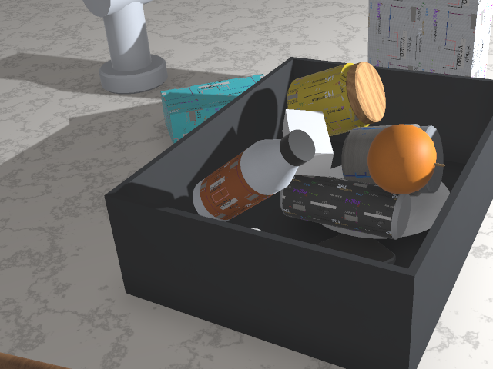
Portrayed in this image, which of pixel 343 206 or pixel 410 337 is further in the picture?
pixel 343 206

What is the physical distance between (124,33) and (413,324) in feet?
2.62

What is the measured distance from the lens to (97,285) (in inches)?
27.43

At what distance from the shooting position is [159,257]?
625 mm

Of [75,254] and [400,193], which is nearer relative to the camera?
[400,193]

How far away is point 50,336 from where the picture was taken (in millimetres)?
634

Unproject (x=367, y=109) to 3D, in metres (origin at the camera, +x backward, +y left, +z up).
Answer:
(-0.765, -0.142, 0.088)

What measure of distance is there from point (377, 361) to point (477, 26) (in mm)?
537

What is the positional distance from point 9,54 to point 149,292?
37.46 inches

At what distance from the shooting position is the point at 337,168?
0.83 metres

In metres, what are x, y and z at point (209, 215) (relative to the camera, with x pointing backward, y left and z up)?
(-0.661, 0.037, -0.032)

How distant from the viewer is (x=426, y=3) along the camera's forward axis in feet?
2.99

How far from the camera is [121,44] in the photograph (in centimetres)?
113.9

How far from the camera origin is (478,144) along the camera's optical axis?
0.65 m

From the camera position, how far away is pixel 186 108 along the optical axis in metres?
0.94

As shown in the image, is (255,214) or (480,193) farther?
(255,214)

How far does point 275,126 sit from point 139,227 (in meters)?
0.34

